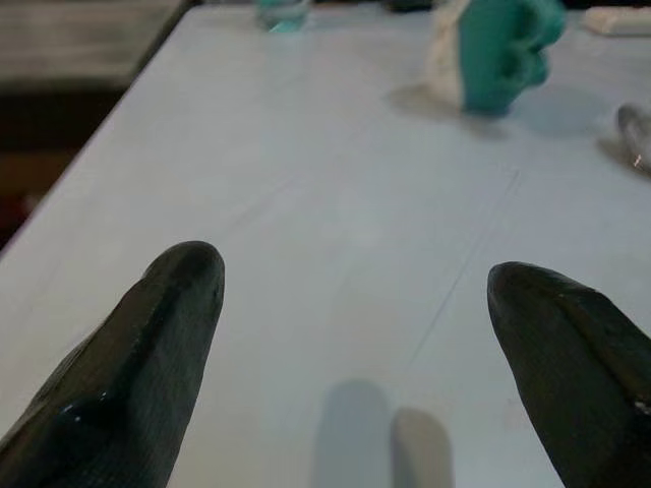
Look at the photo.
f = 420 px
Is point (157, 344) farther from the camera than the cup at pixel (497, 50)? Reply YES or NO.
NO

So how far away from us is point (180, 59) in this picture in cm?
approx. 42.8 cm

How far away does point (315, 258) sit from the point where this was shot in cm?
approx. 18.9 cm

